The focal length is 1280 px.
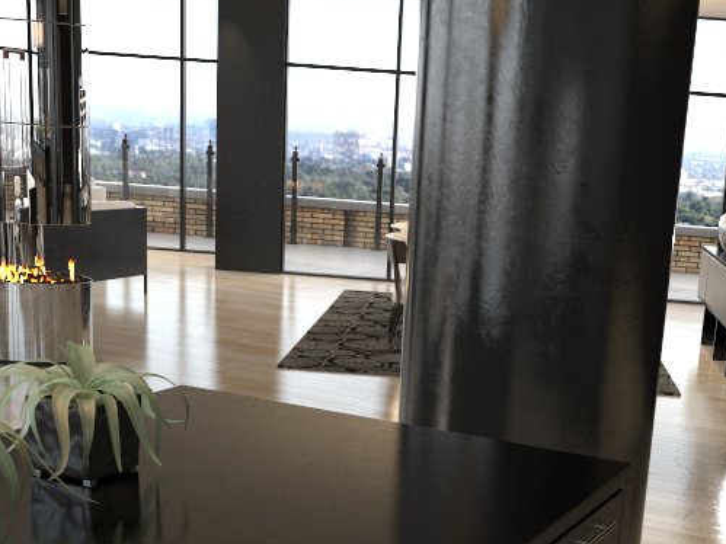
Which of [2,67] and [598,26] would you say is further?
[2,67]

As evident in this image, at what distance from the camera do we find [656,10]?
3.86 metres

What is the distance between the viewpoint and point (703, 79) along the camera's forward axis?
41.5 ft

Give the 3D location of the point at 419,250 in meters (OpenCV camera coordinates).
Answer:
(0.17, -0.06, 3.98)

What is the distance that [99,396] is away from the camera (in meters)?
2.39

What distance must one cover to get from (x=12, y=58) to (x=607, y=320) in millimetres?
5224

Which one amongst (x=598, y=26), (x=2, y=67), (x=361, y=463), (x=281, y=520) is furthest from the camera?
(x=2, y=67)

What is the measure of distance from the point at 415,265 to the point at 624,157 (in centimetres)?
71

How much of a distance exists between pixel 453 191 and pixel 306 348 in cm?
559

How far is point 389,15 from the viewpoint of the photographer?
1297 cm

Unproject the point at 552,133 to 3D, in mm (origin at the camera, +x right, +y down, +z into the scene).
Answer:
(551, -400, 3807)

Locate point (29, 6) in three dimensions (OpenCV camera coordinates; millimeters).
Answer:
(-1927, -1515, 8098)

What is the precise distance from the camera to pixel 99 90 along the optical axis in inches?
576

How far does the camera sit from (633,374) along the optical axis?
404cm

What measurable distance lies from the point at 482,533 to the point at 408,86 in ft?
36.3

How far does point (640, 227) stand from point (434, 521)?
1.94 meters

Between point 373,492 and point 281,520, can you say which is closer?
point 281,520

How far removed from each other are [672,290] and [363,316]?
12.2ft

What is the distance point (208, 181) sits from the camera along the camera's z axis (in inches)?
575

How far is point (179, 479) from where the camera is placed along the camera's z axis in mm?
2443

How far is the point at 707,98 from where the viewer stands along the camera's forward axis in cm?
1266

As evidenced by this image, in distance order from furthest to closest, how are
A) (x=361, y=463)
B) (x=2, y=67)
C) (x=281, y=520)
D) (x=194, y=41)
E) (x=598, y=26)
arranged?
(x=194, y=41) > (x=2, y=67) > (x=598, y=26) > (x=361, y=463) > (x=281, y=520)

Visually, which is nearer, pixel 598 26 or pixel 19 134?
pixel 598 26
